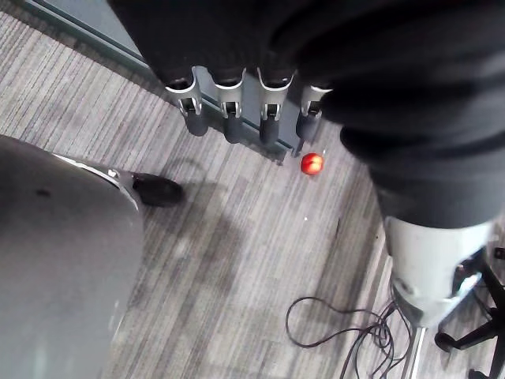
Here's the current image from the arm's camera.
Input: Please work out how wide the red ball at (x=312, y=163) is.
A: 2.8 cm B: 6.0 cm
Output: B
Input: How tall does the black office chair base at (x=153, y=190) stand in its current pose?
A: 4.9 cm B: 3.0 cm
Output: A
